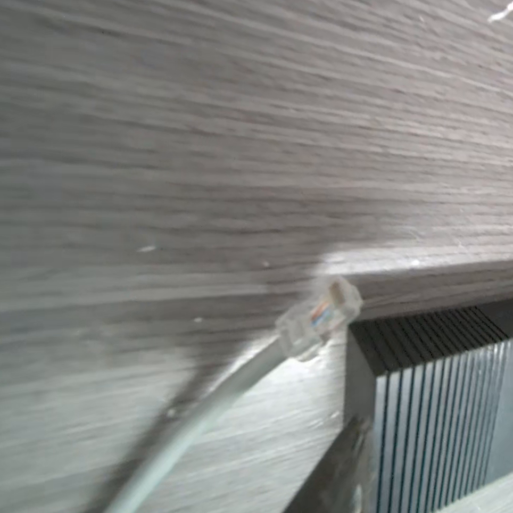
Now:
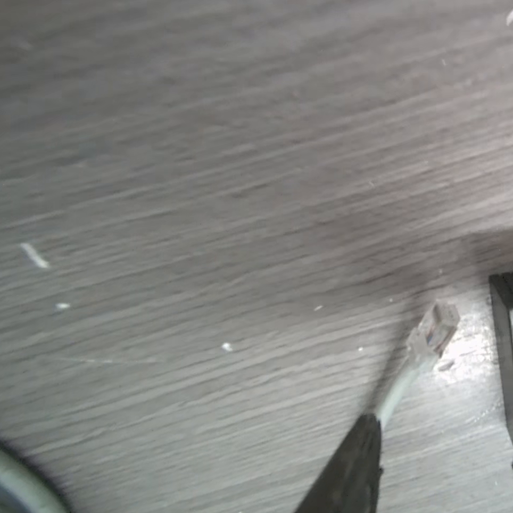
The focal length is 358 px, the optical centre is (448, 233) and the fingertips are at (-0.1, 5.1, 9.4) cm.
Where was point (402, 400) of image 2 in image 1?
[245, 394]
